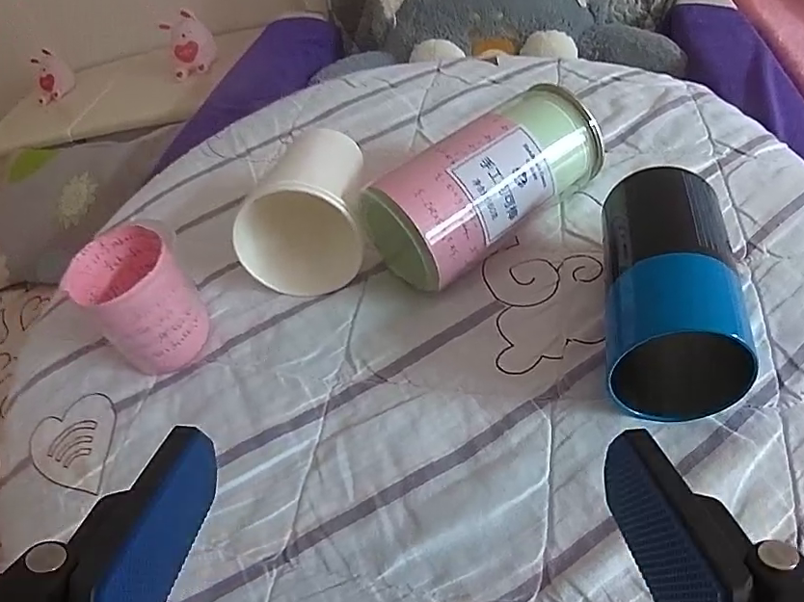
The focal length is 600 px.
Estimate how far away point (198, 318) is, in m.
0.319
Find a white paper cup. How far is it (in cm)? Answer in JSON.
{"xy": [303, 228], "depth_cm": 32.5}
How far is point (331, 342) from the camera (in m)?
0.313
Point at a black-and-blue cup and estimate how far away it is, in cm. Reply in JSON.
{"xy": [674, 297], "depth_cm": 21.7}
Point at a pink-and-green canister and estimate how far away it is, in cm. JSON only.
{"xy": [486, 199], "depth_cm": 29.5}
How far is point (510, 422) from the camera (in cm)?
26.1
